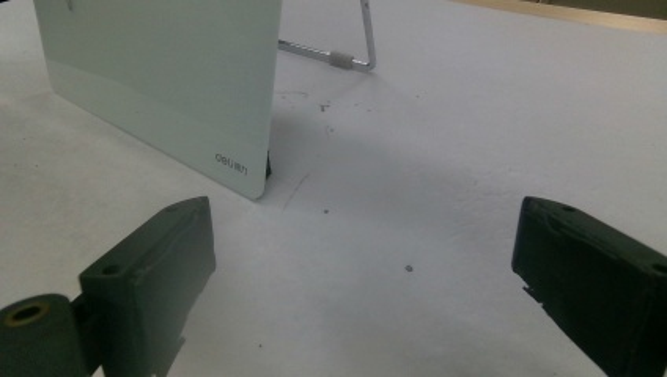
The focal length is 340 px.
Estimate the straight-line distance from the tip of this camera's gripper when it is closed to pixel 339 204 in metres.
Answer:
0.06

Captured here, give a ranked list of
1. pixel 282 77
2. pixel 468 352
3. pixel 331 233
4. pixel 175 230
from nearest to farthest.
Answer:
pixel 175 230, pixel 468 352, pixel 331 233, pixel 282 77

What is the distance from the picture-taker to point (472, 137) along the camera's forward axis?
200 mm

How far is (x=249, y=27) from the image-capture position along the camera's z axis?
138 millimetres

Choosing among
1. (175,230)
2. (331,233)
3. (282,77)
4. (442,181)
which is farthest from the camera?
(282,77)

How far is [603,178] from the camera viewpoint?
0.569 ft

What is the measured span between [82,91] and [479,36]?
31.0 cm

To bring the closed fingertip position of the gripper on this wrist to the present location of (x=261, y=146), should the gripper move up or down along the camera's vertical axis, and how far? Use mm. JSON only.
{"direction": "up", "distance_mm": 25}

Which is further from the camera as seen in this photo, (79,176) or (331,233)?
(79,176)

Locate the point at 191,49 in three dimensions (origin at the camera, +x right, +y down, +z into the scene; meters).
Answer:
(-0.067, -0.065, 0.160)

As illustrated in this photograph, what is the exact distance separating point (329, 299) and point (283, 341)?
0.02m

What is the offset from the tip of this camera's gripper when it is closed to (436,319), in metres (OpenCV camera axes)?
(0.029, 0.042, 0.013)

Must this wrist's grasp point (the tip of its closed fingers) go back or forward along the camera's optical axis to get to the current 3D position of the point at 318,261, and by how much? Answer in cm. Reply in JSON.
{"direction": "forward", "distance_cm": 3.2}

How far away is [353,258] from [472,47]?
225 millimetres

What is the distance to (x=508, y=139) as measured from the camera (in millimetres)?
198

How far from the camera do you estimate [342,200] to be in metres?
0.17

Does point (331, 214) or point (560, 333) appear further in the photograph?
point (331, 214)

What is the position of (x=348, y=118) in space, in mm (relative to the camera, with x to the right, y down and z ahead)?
(10, -44, 218)

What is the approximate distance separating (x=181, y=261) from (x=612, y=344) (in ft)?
0.30

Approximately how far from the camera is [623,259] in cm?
6.4

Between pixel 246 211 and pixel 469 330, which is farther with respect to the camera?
pixel 246 211

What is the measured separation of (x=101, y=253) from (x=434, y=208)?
0.15 metres

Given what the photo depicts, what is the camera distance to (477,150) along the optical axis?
192mm

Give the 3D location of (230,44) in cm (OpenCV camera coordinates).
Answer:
(-4.4, -6.1, 14.6)

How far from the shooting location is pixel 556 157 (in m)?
0.18

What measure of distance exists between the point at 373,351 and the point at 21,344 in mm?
98

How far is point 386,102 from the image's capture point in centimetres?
22.9
